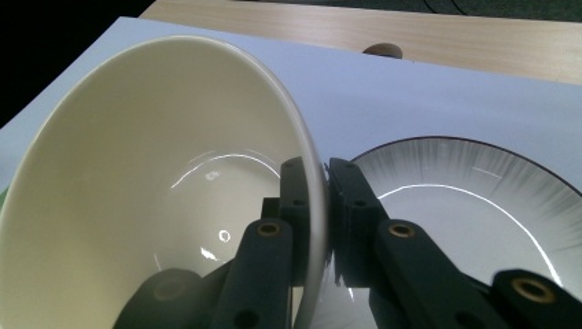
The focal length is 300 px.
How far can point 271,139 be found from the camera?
120 mm

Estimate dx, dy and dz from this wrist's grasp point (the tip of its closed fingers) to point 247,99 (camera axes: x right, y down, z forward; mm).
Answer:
(-25, -34, 2)

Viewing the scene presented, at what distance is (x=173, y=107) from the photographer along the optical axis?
0.465ft

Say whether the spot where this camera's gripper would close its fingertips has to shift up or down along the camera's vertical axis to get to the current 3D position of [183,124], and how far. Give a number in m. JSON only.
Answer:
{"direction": "up", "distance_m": 0.029}

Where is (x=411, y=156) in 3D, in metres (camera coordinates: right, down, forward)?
(0.092, -0.006, 0.226)

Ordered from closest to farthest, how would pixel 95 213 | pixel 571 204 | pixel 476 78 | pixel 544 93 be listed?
pixel 95 213
pixel 571 204
pixel 544 93
pixel 476 78

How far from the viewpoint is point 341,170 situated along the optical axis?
9.3cm

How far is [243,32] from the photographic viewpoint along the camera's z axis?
0.458 m

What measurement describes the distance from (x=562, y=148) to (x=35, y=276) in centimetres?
32.6

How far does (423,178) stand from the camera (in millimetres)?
227

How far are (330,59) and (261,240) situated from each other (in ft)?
1.031

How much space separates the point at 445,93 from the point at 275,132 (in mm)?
221

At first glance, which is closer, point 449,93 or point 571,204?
point 571,204

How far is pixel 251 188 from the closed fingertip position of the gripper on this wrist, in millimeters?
35

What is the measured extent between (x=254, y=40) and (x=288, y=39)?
0.050m

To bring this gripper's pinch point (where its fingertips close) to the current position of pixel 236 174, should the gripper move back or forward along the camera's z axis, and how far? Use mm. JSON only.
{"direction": "forward", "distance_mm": 28}

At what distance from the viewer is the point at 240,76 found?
10.5 cm

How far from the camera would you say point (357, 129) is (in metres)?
0.280

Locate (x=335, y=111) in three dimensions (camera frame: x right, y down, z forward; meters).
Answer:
(0.046, -0.054, 0.298)

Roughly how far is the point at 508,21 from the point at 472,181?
222mm

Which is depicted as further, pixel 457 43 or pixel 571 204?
pixel 457 43

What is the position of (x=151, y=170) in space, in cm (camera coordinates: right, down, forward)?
(-7.4, 0.3, 16.0)

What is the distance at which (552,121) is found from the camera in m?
0.230

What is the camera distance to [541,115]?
0.769ft

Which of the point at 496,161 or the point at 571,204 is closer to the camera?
the point at 571,204

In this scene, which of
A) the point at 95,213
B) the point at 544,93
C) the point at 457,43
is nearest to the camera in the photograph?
the point at 95,213

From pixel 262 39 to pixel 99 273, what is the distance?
34.2cm
